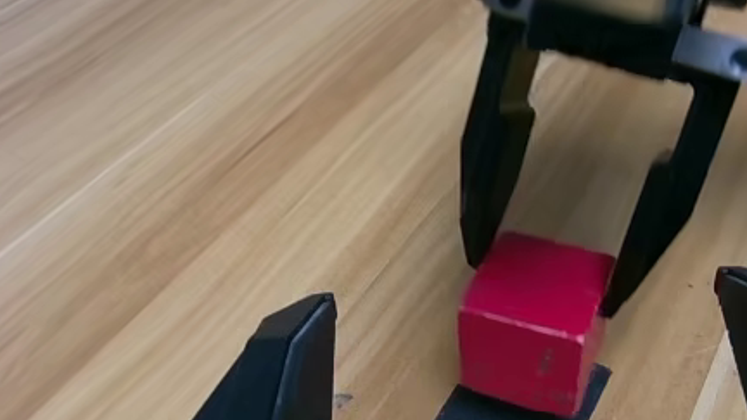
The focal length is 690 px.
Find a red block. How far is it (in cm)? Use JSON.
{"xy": [531, 324], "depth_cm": 21.0}
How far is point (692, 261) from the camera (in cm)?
29.1
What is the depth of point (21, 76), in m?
0.40
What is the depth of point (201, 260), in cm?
30.3
